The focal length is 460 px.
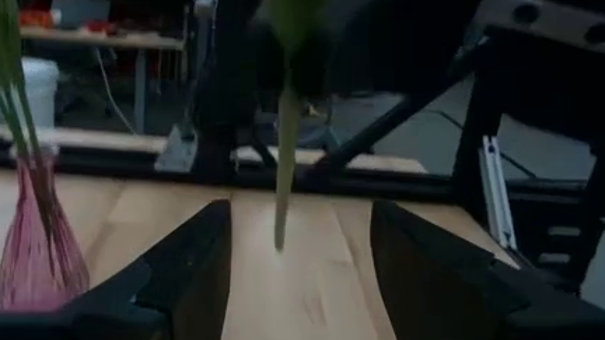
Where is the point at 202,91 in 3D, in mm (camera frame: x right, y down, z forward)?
(-130, -102, 575)

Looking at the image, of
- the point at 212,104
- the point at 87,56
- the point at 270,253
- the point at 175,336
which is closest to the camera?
the point at 175,336

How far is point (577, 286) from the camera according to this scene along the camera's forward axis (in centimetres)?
73.2

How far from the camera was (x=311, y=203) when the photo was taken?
624 mm

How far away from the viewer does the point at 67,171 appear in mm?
600

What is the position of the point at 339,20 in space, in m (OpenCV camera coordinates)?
(0.008, -0.033, 0.099)

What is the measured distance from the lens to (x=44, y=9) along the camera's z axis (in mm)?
2718

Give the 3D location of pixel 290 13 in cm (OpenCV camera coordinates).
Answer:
(-0.3, -3.3, 9.5)

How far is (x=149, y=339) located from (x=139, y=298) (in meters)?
0.011

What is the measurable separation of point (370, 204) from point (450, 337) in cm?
57.5

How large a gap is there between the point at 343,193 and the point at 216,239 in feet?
1.899

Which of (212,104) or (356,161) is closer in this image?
(212,104)

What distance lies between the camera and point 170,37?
2699 millimetres

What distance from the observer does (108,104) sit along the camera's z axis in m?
3.167

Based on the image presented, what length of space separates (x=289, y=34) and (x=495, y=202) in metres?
0.579

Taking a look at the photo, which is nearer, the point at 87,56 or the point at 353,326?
the point at 353,326

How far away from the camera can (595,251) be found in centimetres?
72.0

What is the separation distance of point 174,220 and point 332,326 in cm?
23.0

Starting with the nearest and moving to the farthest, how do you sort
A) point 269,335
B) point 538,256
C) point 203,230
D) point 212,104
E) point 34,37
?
point 203,230 → point 269,335 → point 212,104 → point 538,256 → point 34,37

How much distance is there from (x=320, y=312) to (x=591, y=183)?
1.758ft

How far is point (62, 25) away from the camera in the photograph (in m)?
2.510

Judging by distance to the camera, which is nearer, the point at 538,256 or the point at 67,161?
the point at 67,161

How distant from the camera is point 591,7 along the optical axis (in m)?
0.132
